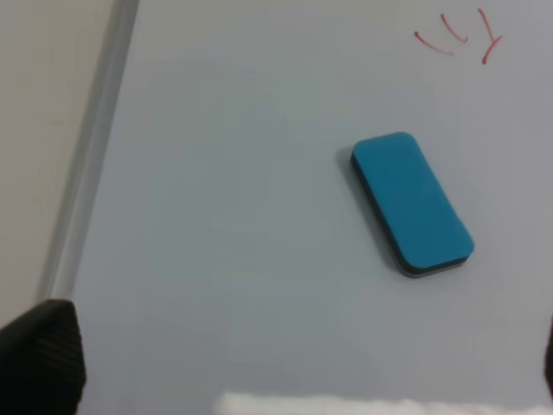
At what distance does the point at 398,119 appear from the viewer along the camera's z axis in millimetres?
450

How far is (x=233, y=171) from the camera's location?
1.399 ft

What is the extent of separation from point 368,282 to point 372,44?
0.22 metres

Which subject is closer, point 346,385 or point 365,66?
point 346,385

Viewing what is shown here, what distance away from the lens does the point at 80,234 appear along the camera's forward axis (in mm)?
395

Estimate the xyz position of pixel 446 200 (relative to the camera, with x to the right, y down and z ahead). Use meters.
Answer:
(0.119, -0.005, 0.397)

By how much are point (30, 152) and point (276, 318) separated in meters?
0.23

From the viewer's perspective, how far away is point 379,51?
0.48 meters

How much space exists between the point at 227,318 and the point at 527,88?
307 mm

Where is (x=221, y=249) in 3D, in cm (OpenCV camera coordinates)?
(-3.8, 2.9, 39.0)

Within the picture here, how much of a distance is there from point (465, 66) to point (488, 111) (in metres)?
0.05

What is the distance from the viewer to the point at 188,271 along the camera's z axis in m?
0.38

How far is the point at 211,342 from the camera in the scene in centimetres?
35.1

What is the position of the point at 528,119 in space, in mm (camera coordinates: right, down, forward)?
(198, -69, 452)

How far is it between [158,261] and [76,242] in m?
0.06

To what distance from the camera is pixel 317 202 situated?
413mm

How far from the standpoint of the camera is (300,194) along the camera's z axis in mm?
417

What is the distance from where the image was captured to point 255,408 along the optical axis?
1.078 feet

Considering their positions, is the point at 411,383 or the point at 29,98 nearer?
the point at 411,383

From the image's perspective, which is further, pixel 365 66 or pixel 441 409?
pixel 365 66

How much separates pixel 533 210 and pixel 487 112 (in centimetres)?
8.9
